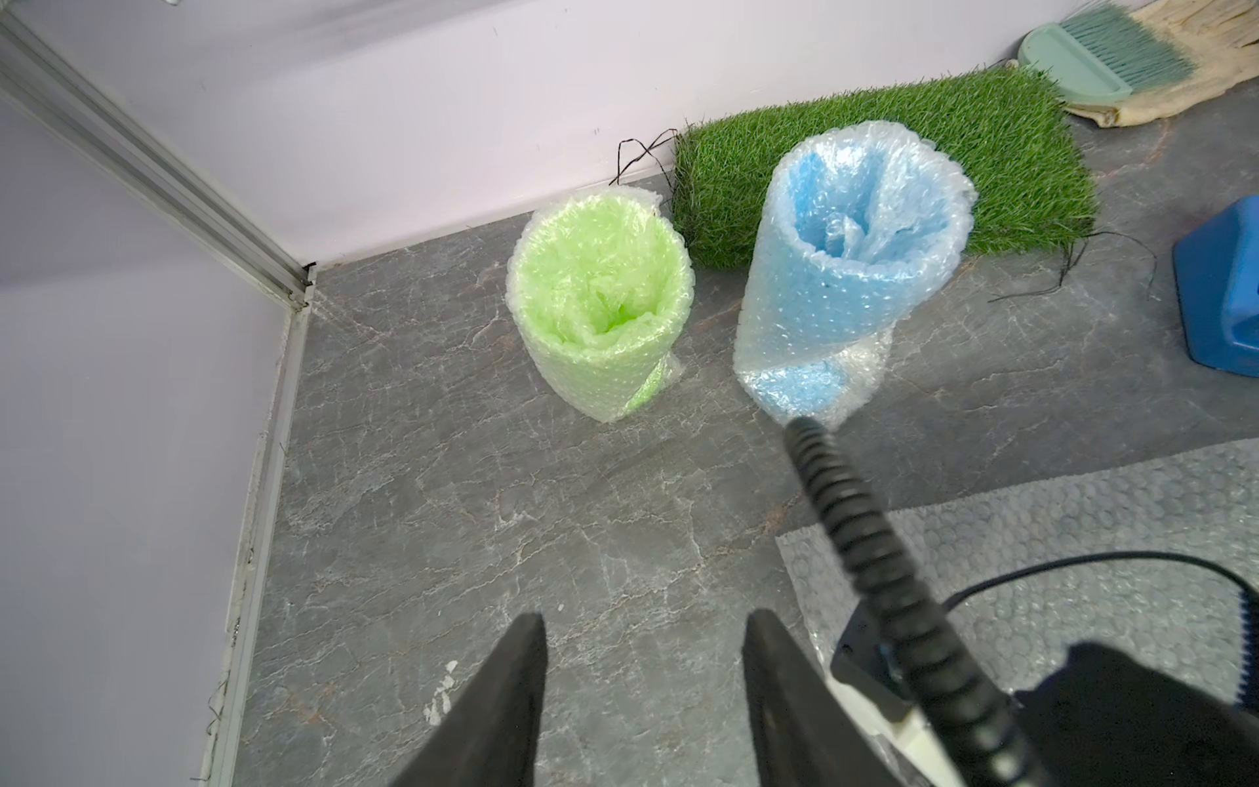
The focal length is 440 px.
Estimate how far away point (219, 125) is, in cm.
41.4
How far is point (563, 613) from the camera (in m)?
0.321
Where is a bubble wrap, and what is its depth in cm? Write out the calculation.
Location: (867, 222)
Edges: (761, 220), (905, 315)
Size in pixels = sqrt((905 - 761)^2 + (315 - 220)^2) = 173 px
Physical size ≈ 8.2 cm
Depth = focal length * physical size / size in pixels = 440 * 8.2 / 173 = 20.9 cm
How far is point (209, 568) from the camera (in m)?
0.383
